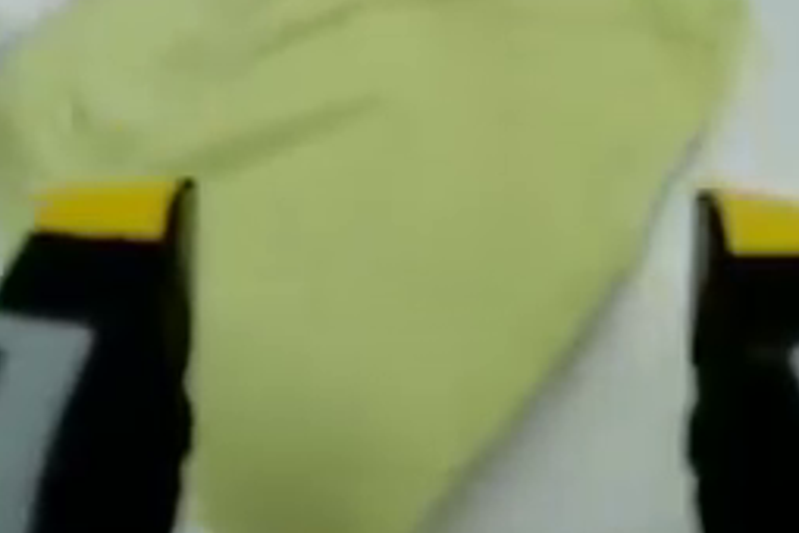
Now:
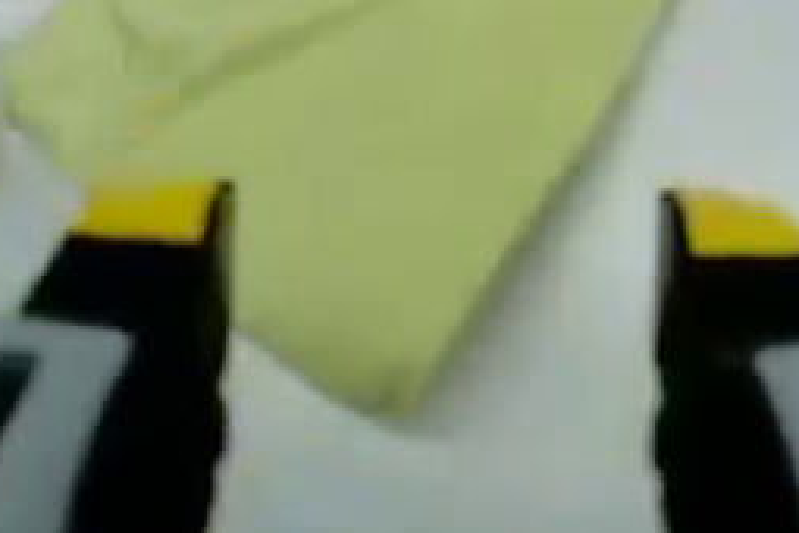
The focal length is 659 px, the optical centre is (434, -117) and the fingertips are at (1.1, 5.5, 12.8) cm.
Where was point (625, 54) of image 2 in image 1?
[639, 208]
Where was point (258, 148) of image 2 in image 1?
[236, 251]
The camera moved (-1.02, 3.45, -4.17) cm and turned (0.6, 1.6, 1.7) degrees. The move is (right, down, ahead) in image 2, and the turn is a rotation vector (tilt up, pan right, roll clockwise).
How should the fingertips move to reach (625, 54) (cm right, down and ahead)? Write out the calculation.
Match in image 1: (639, 208)
Lens distortion: too large to triangulate
Depth ≈ 18.7 cm
Right of the camera ≈ 5.7 cm
Down from the camera ≈ 5.1 cm
Offset = (right, down, depth) − fingertips = (5.7, 5.1, 18.7) − (1.1, 5.5, 12.8) = (4.6, -0.4, 5.9) cm
Between the fingers? no
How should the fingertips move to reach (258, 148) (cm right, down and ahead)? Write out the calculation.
Match in image 1: (236, 251)
Lens distortion: too large to triangulate
Depth ≈ 21.9 cm
Right of the camera ≈ -6.4 cm
Down from the camera ≈ 9.6 cm
Offset = (right, down, depth) − fingertips = (-6.4, 9.6, 21.9) − (1.1, 5.5, 12.8) = (-7.5, 4.1, 9.1) cm
Between the fingers? no
